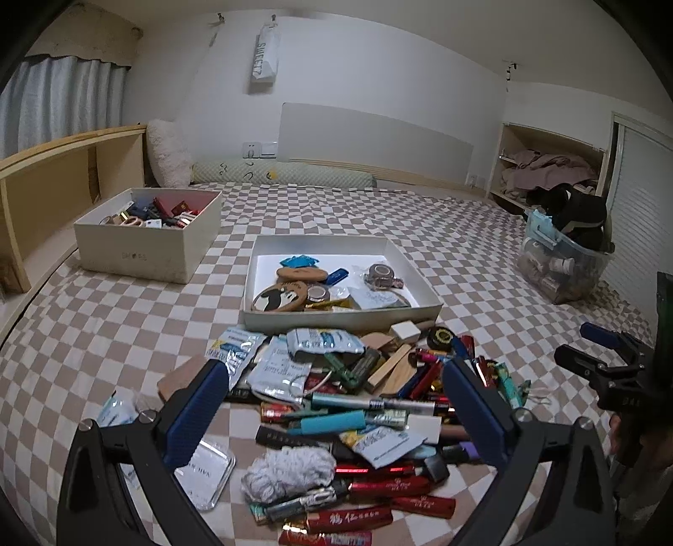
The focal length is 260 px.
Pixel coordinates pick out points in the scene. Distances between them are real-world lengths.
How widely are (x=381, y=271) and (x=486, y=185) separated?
1549 mm

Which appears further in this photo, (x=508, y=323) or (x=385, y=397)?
(x=508, y=323)

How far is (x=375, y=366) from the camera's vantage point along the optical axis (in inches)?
13.00

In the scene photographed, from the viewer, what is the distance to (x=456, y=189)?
1.44 m

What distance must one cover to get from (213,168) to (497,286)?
1.19 metres

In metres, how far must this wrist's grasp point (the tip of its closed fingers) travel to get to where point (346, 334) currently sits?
0.23

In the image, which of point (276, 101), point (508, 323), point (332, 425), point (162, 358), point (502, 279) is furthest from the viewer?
point (276, 101)

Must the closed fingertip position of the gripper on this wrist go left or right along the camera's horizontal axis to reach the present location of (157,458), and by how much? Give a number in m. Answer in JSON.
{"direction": "left", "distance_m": 0.047}

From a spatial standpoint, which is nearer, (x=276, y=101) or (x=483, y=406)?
(x=483, y=406)

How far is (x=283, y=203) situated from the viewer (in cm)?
89.9

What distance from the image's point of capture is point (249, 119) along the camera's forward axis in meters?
1.01

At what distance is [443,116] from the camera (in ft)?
3.79

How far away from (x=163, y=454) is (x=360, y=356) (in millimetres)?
291

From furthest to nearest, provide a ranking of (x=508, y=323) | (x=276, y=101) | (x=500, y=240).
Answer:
(x=276, y=101) → (x=500, y=240) → (x=508, y=323)

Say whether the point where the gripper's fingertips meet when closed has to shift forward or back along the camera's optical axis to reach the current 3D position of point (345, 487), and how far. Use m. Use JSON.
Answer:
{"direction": "forward", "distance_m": 0.052}

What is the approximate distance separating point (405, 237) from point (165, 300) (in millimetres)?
654

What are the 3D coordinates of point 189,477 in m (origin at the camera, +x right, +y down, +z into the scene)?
(-0.135, 0.178, 0.164)

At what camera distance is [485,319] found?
45.3 cm

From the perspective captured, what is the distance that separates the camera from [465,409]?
3.30 inches

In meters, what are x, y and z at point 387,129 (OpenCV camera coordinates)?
(0.283, -0.845, 1.171)

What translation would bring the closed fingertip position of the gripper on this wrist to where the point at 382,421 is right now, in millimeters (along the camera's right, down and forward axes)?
(52, 106, 114)

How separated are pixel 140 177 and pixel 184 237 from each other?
70.1 cm

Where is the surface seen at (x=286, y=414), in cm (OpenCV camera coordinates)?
(-5.1, 13.4, 24.8)

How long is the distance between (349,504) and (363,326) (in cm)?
24.9

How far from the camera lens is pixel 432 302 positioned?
16.94 inches

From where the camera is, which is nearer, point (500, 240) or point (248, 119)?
point (500, 240)

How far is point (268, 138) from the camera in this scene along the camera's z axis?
43.08 inches
